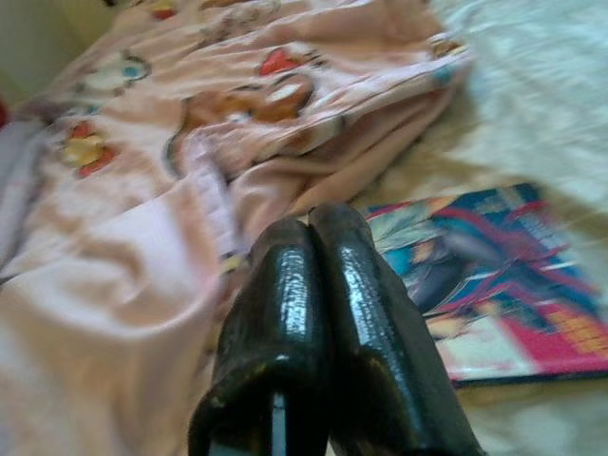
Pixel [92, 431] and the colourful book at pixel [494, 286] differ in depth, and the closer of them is pixel [92, 431].
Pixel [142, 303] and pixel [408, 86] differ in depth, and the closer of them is pixel [142, 303].
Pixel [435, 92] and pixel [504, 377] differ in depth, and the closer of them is pixel [504, 377].
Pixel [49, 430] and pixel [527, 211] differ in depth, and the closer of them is pixel [49, 430].
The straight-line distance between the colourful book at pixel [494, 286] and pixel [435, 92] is 204 millimetres.
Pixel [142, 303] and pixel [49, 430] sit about 88 millimetres from each other.
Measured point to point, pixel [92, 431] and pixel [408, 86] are 355 millimetres apart.
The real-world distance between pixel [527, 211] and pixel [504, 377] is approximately 136 millimetres.
